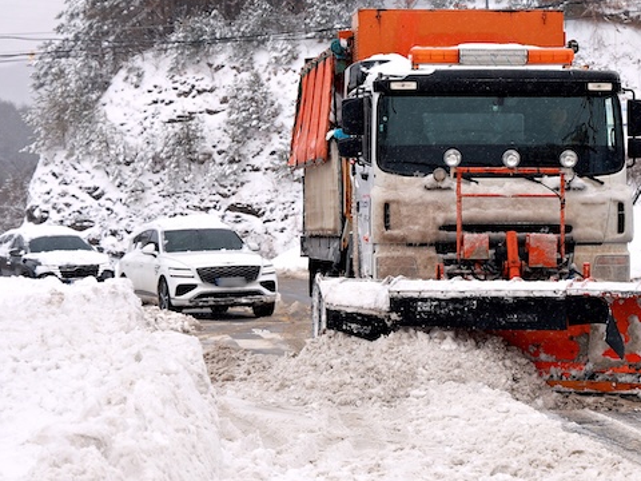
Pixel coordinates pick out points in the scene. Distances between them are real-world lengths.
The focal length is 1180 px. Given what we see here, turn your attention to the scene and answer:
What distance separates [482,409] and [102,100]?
52844 mm

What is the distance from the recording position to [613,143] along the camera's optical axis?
1052cm

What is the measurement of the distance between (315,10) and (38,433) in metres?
53.6

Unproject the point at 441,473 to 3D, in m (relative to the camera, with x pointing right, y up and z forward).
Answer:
(0.63, -1.21, 6.14)

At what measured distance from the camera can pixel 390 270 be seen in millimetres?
10337

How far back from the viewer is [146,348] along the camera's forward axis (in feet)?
25.1

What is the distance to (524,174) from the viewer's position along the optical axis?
33.7 feet

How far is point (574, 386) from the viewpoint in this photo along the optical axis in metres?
9.32

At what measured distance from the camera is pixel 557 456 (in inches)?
258

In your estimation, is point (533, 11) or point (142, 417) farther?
point (533, 11)

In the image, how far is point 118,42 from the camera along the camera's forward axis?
60117 mm

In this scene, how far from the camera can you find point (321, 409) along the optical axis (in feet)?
27.2

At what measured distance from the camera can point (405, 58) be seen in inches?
438

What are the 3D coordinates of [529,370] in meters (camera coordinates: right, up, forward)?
(1.66, -1.03, 9.35)

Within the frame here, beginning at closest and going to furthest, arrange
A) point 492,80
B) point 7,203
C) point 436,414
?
1. point 436,414
2. point 492,80
3. point 7,203

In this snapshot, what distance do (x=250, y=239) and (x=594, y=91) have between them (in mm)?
40059

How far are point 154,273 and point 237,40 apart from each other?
38583mm

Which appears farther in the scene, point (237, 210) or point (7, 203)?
point (7, 203)

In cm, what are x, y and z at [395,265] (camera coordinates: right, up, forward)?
(66, -22, 1034)

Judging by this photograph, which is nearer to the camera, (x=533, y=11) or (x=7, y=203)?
(x=533, y=11)

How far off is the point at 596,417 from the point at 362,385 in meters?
1.73

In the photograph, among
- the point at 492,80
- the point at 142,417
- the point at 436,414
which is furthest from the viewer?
the point at 492,80

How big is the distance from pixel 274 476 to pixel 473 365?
3237 mm
